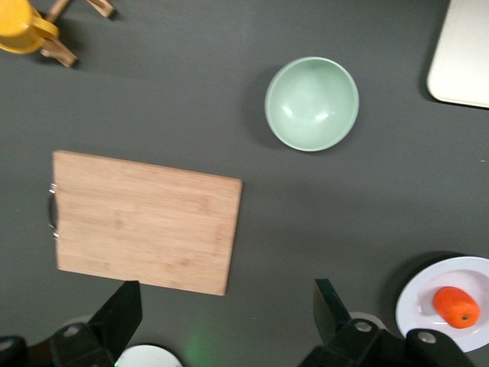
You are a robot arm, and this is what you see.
A hand reaching in from which edge of the photo is less likely to knock the orange seen at <454, 305>, left or right?

left

Reading the objects left to right like words in a sentence, does the orange seen at <454, 305> come before or after the yellow cup?

after

Is the orange seen at <454, 305> less likely than the bowl seen at <311, 99> to fit entirely within the robot hand?

no

Cutting away the image from the bottom up, is the yellow cup gone before the orange seen at <454, 305>?

no

Sorting by position in the frame with the lowest in the image listed first, which of the orange seen at <454, 305> or the yellow cup comes first?

the orange

